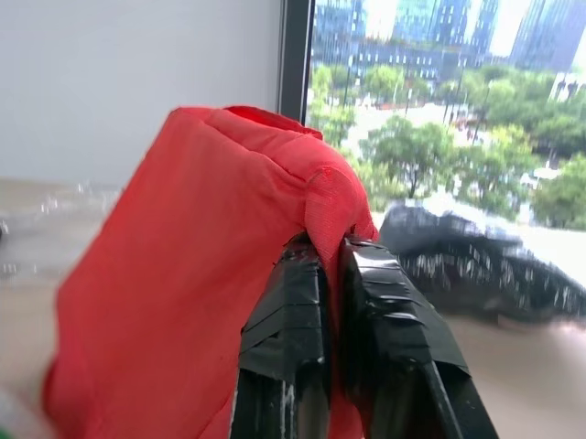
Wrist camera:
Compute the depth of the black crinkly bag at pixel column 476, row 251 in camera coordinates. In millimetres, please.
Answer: 310 mm.
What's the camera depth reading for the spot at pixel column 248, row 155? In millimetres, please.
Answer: 124 mm.
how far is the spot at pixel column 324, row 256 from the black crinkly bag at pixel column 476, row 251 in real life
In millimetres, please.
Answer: 279 mm.
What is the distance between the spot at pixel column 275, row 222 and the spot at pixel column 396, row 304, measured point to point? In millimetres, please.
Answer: 48 mm.
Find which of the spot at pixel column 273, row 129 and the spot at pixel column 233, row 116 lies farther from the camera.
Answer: The spot at pixel column 233, row 116.
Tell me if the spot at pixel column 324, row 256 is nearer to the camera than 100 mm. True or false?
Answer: True.
